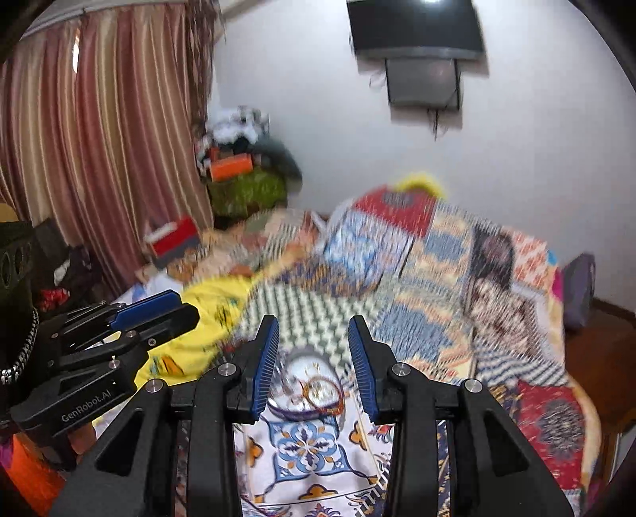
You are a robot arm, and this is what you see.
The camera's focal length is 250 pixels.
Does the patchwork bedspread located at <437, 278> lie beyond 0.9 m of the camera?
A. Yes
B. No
B.

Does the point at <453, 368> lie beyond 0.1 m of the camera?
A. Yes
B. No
A.

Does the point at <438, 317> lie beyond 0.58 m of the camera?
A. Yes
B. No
B.

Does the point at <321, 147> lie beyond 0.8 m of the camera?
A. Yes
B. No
A.

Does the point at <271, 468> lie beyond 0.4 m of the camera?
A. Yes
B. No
B.

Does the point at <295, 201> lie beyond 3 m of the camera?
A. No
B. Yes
A.

